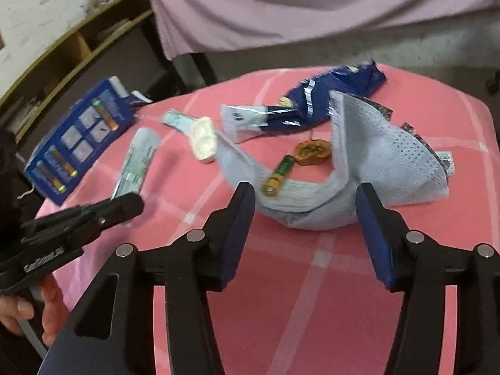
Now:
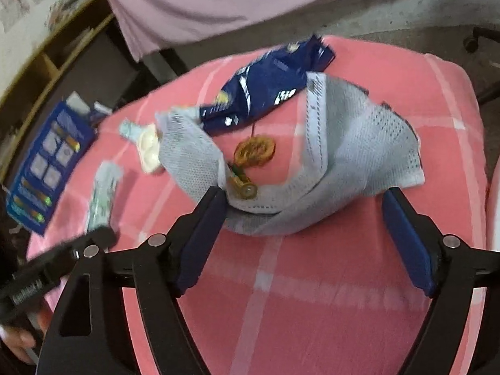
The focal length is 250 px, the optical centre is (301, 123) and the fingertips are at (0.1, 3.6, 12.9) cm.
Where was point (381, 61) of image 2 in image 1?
[427, 91]
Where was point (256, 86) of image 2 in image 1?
[318, 97]
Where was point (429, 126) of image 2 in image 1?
[459, 146]
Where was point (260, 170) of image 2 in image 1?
[313, 168]
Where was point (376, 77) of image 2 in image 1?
[419, 103]
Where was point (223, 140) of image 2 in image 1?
[281, 140]
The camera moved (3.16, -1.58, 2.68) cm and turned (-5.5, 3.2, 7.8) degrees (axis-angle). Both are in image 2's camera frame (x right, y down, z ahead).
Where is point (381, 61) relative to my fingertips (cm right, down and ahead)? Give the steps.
In image 1: (427, 91)
Lens distortion: too large to triangulate
Depth by eye ~ 18.9 cm
Right of the camera ~ 6.4 cm
Down from the camera ~ -5.0 cm
Offset = (right, down, depth) - fingertips = (6.4, -5.0, 18.9) - (0.1, 3.6, 12.9) = (6.3, -8.6, 6.0) cm
Would closing now pinch that exact spot? no
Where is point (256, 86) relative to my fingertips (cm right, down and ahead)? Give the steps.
In image 1: (318, 97)
Lens distortion: small
With the camera's turn undone = (318, 97) rotated by (5.5, -3.2, -7.8) degrees = (299, 71)
Disparity in x = 299 - 256 = 43 px
Pixels from centre = 299 - 301 = -2 px
Depth = (focal length * move right - pixels from centre * move ahead) / disparity = (250 * 3.16 - (-2) * 2.68) / 43 = (790 - (-5.36)) / 43 = 795.36 / 43 = 18.5 cm
Right of the camera = (x - centre x) * depth / focal length = (256 - 301) * 18.5 / 250 = -3.3 cm
Down from the camera = (y - centre y) * depth / focal length = (86 - 123) * 18.5 / 250 = -2.7 cm
Offset = (right, down, depth) - fingertips = (-3.3, -2.7, 18.5) - (0.1, 3.6, 12.9) = (-3.4, -6.3, 5.6) cm
Would closing now pinch that exact spot? no
